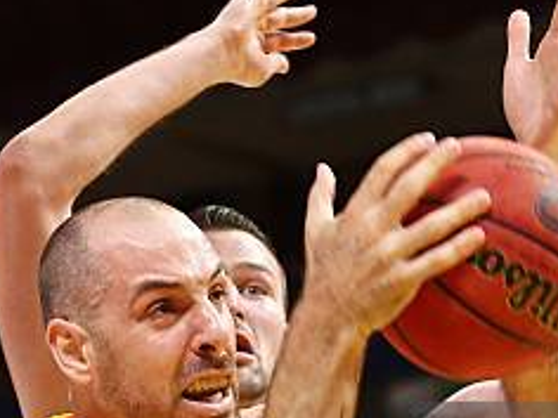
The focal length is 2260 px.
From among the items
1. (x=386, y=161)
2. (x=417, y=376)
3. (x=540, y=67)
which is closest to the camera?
(x=386, y=161)

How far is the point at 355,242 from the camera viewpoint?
338 centimetres

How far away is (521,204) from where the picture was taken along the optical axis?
3635mm

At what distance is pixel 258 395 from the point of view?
15.7 feet

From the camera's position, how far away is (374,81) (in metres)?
21.4

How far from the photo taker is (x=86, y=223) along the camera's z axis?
403 cm

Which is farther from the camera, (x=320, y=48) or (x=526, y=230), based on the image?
(x=320, y=48)

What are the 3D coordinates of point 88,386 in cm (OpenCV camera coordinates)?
(-34, 32, 402)

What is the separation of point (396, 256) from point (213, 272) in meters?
0.64

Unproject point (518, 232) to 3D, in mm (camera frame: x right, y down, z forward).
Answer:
(383, 38, 3607)

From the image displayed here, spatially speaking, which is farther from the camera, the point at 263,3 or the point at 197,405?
the point at 263,3

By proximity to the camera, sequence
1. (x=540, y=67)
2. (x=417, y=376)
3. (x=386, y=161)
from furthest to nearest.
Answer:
1. (x=417, y=376)
2. (x=540, y=67)
3. (x=386, y=161)

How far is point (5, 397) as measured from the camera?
22004mm

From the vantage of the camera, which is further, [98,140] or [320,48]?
[320,48]

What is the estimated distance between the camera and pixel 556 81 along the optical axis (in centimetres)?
457

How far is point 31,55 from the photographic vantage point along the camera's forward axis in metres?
22.4

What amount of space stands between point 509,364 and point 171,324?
0.59 meters

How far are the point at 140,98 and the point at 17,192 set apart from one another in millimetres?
347

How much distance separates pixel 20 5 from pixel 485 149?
18.8 meters

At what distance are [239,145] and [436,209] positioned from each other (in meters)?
19.5

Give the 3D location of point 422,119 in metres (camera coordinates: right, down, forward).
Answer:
(1.38, -0.87, 21.92)

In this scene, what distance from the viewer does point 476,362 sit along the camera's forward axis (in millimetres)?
3713

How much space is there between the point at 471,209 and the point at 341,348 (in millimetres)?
301
